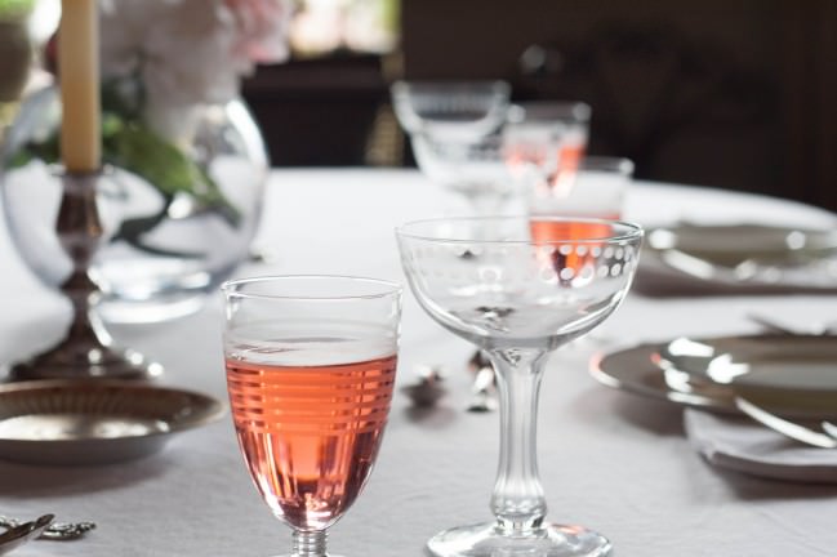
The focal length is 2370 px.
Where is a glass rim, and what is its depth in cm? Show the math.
Pixel: (626, 236)
Edges: (396, 228), (644, 231)
Size in the image = √((644 − 396)² + (231 − 228)²) = 248 px
Physical size ≈ 9.6 cm
Depth = focal length × physical size / size in the image = 2370 × 9.6 / 248 = 91.7 cm
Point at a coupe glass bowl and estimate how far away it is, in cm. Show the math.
Pixel: (450, 108)
Edges: (393, 107), (507, 108)
Size in the image = √((507 − 393)² + (108 − 107)²) = 114 px
Physical size ≈ 9.7 cm
Depth = focal length × physical size / size in the image = 2370 × 9.7 / 114 = 201.7 cm
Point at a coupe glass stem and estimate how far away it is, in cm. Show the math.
Pixel: (519, 442)
Edges: (517, 350), (519, 535)
Size in the image = √((519 − 517)² + (535 − 350)²) = 185 px
Physical size ≈ 7.2 cm
Depth = focal length × physical size / size in the image = 2370 × 7.2 / 185 = 92.2 cm
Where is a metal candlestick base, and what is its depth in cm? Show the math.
Pixel: (84, 297)
Edges: (76, 175), (87, 377)
Size in the image = √((87 − 76)² + (377 − 175)²) = 202 px
Physical size ≈ 10.2 cm
Depth = focal length × physical size / size in the image = 2370 × 10.2 / 202 = 119.7 cm
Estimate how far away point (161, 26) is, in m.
1.290
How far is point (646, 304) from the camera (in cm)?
139.9
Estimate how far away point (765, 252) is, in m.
1.526
